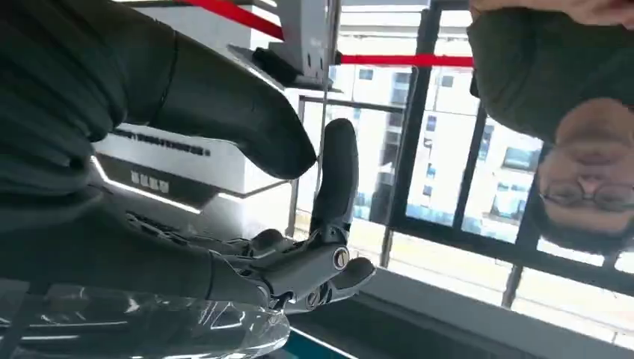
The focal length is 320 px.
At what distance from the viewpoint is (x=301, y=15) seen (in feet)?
3.801
